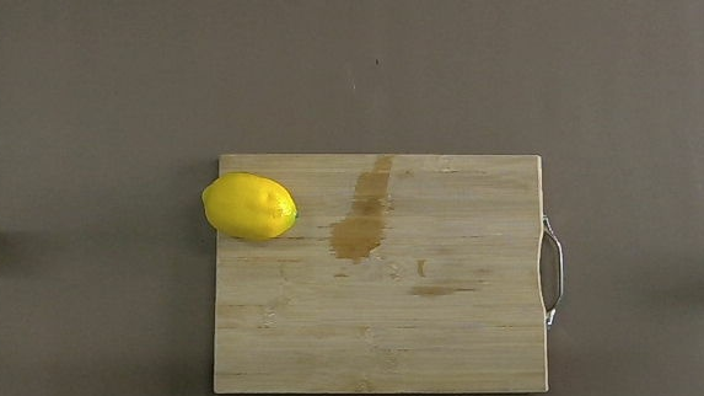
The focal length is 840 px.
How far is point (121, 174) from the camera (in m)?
0.886
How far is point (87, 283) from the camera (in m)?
0.865
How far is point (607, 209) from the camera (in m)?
0.888
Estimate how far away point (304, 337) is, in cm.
84.8
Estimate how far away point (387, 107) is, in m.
0.898
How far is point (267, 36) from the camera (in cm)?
90.7
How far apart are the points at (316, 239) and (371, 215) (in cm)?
6.1
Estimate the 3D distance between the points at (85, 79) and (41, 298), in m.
0.235
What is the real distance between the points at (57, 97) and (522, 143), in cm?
49.6
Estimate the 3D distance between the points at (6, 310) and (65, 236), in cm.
9.3
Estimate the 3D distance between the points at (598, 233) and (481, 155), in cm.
14.8
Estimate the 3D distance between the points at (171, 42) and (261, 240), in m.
0.242
